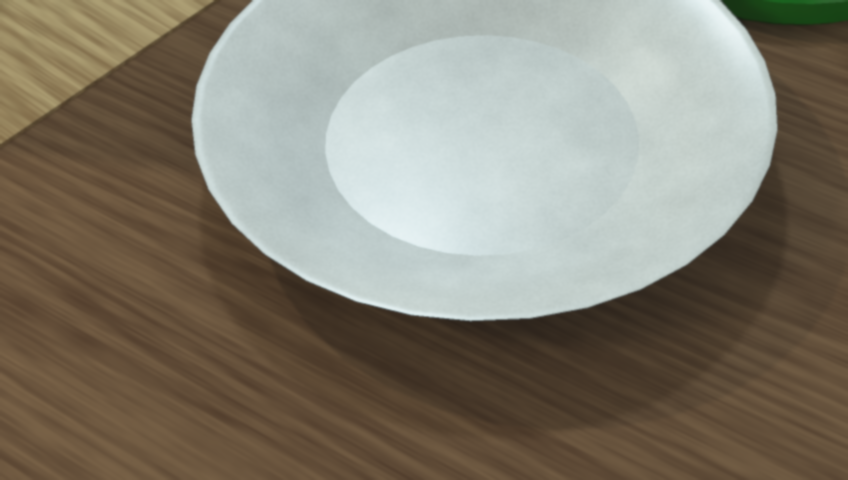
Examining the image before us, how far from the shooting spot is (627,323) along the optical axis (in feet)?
1.03

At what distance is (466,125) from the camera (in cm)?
35.9

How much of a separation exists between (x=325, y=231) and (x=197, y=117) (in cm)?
5.1

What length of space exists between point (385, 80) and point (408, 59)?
1.2cm

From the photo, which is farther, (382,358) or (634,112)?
(634,112)

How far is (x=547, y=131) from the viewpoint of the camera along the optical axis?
35.6 centimetres

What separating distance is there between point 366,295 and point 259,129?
0.08m

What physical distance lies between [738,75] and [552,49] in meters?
0.06

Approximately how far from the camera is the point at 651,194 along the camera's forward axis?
333 mm

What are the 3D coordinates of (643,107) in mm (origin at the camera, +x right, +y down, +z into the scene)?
(65, -39, 359)

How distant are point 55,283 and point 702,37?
19.8 cm

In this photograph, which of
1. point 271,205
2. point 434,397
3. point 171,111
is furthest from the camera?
point 171,111

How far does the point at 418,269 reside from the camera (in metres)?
0.32

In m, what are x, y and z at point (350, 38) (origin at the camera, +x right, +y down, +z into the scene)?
(-0.023, -0.063, 0.379)

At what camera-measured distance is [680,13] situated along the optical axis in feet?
1.21

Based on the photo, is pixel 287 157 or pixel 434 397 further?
pixel 287 157

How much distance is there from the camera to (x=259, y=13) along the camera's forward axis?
370 millimetres

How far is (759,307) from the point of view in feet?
1.04

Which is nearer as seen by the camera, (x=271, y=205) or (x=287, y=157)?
(x=271, y=205)

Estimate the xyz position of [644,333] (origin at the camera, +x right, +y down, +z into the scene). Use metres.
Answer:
(0.056, 0.024, 0.312)

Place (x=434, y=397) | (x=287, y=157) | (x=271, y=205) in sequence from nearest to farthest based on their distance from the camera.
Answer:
(x=434, y=397)
(x=271, y=205)
(x=287, y=157)

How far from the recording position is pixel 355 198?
34.1cm

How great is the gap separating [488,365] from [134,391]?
0.293 feet
